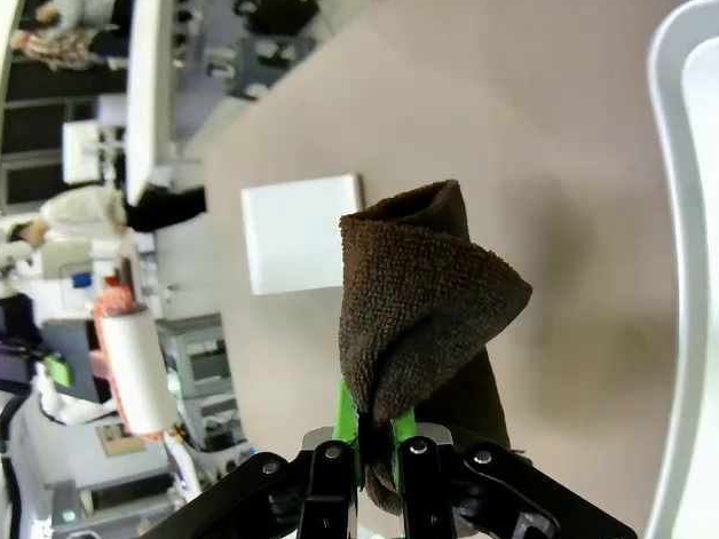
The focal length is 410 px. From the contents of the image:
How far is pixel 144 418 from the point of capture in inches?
11.78

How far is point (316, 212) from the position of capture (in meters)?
0.400

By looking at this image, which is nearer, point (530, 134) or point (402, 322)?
point (402, 322)

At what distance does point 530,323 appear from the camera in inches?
10.72

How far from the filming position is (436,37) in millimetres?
304

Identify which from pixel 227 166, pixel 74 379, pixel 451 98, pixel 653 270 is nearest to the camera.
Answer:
pixel 653 270

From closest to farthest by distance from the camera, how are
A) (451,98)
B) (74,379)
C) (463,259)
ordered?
(463,259)
(451,98)
(74,379)

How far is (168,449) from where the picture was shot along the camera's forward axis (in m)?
2.229

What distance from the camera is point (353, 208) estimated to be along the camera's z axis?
15.54 inches

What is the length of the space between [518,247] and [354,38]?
27.2 centimetres

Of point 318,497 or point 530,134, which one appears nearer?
point 318,497

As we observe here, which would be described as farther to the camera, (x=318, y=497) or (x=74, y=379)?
(x=74, y=379)

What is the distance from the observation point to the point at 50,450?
147.56 inches

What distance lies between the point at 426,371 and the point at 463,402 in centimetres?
3.4

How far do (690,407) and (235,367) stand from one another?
29.16 inches

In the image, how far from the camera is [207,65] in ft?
5.502

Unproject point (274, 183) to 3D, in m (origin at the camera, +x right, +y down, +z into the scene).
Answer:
(-0.115, -0.116, 0.549)

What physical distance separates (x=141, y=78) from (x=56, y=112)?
3.888m

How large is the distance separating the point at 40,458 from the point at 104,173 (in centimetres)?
355.1

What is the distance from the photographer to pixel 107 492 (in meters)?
4.154

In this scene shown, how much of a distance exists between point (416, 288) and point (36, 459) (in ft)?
19.021

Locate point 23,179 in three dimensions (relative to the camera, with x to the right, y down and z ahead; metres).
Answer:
(-3.971, -1.098, 3.717)

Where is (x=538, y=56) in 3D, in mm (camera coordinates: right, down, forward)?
(120, -144, 238)
